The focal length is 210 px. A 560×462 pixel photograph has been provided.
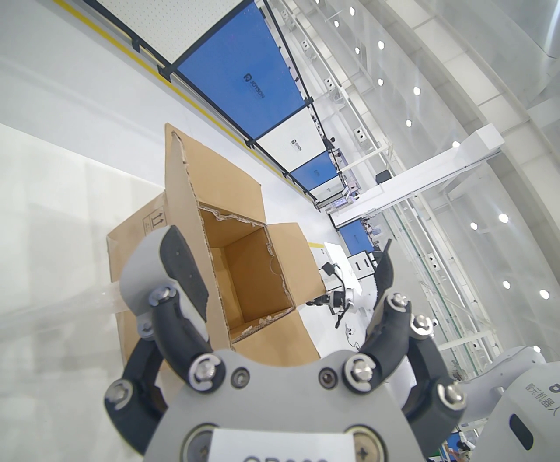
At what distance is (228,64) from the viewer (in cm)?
192.5

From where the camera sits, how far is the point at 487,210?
4656 mm

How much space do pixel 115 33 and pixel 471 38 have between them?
572.2cm

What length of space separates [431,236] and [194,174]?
23.013 ft

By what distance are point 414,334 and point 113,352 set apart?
396 millimetres

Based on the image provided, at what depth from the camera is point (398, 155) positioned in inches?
222.91

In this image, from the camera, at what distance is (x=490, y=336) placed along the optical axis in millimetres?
4911

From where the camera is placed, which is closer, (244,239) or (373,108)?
(244,239)

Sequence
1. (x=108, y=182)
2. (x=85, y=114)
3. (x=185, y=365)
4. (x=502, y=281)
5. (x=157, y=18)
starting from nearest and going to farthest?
(x=185, y=365), (x=108, y=182), (x=85, y=114), (x=157, y=18), (x=502, y=281)

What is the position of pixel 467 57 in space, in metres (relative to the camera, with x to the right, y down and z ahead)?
(3.716, -3.504, 3.745)

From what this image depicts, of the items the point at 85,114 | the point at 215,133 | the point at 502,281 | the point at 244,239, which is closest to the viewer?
the point at 244,239

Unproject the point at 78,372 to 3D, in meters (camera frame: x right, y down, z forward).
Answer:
(-0.268, 0.184, 0.251)

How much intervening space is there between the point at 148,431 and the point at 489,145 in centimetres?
549.7

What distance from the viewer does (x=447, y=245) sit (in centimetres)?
559.3

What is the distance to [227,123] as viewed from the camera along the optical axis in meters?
2.571

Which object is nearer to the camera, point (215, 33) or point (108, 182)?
point (108, 182)

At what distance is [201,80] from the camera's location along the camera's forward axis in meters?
1.975

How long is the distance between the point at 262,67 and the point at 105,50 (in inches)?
52.44

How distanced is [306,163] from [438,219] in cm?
444.6

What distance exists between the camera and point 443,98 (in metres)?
4.353

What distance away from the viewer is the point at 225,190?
44.3cm

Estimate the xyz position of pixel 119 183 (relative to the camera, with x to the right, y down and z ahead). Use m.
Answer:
(-0.338, -0.100, 0.417)

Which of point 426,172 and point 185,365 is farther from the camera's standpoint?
point 426,172
